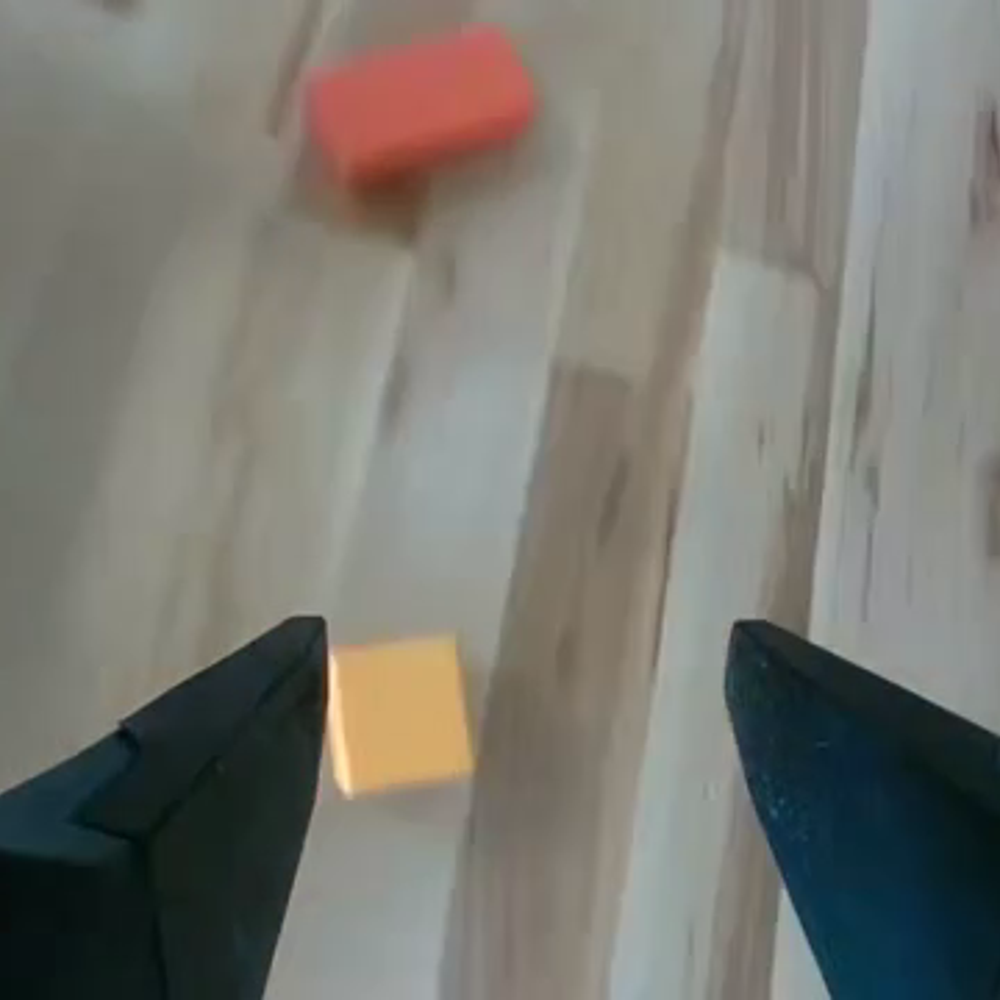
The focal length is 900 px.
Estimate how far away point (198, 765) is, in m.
0.07
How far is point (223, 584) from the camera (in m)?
0.22
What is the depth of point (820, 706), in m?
0.08
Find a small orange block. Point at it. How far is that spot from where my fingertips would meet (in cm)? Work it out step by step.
Where the fingertips would meet: at (546, 666), depth: about 11.0 cm
Small orange block: at (398, 712), depth: about 19.4 cm
Forward = object depth - fingertip depth = 19.4 - 11.0 = 8.4 cm
Right of the fingertips: about -2.4 cm
Down from the fingertips: about 2.5 cm
Distance = sqrt(forward^2 + right^2 + down^2) = sqrt(8.4^2 + (-2.4)^2 + 2.5^2) = 9.1 cm
